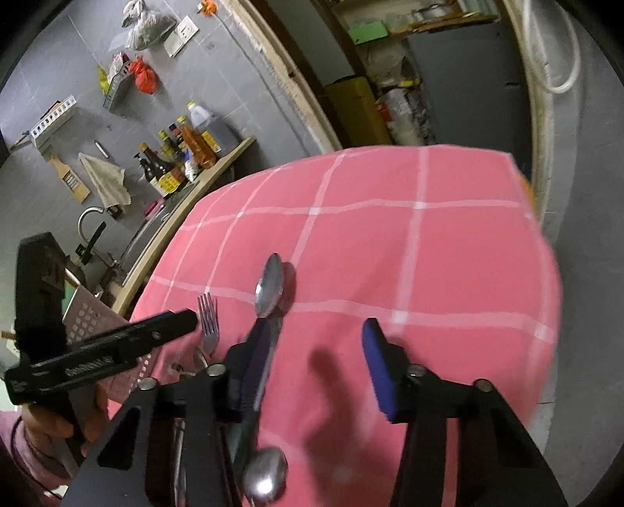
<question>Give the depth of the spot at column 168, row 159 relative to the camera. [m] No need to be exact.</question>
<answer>about 0.78 metres</answer>
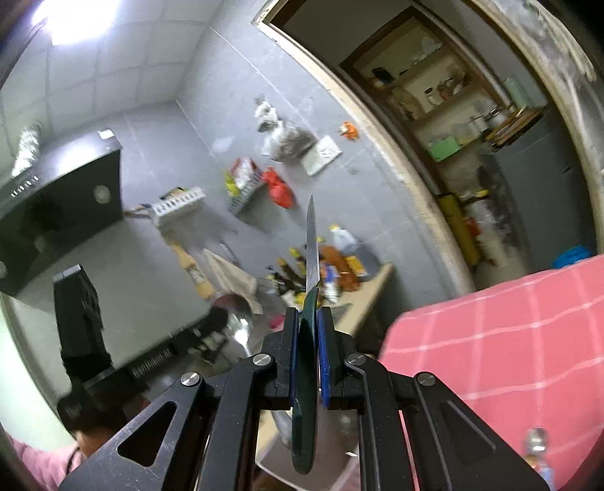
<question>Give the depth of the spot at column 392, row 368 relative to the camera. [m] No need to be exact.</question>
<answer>about 0.36 metres</answer>
